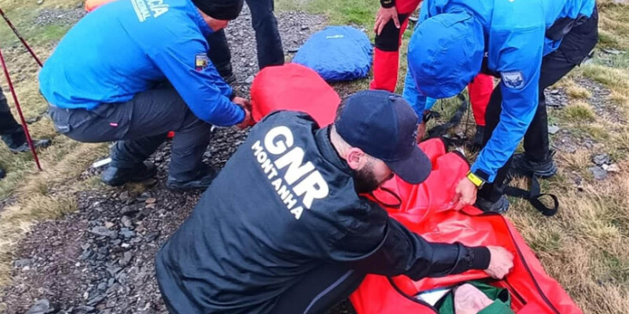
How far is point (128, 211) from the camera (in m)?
3.680
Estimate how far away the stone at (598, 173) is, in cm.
377.9
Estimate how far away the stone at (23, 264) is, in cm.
332.0
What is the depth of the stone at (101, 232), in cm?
350.8
